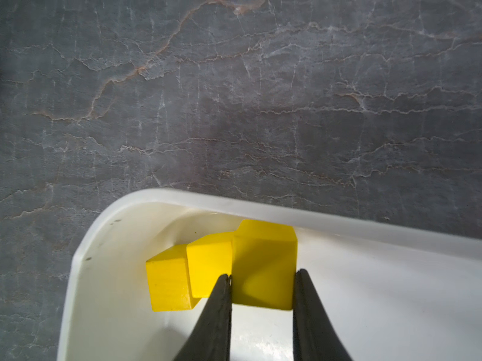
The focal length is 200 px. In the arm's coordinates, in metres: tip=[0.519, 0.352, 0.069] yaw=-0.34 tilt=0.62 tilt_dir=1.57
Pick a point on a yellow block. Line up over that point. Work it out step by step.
Yellow block: pixel (263, 269)
Going straight down, the gripper lands at: (259, 290)
Offset right in the picture ≈ 0.004 m
Offset up in the picture ≈ 0.012 m
Picture right, in the arm's axes = (cos(yaw), sin(yaw)) = (cos(-0.34), sin(-0.34)) = (0.943, -0.333)
Picture up, in the arm's axes = (-sin(yaw), cos(yaw)) = (0.333, 0.943)
Move = offset right * picture right + offset up * picture up = 0.004 * (0.943, -0.333) + 0.012 * (0.333, 0.943) = (0.008, 0.010) m
New position = tip + move = (0.519, 0.352) + (0.008, 0.010) = (0.527, 0.362) m
Length of the move = sqrt(0.008^2 + 0.010^2) = 0.013 m
Already lined up (within 0.02 m)? 0.013 < 0.02, so yes
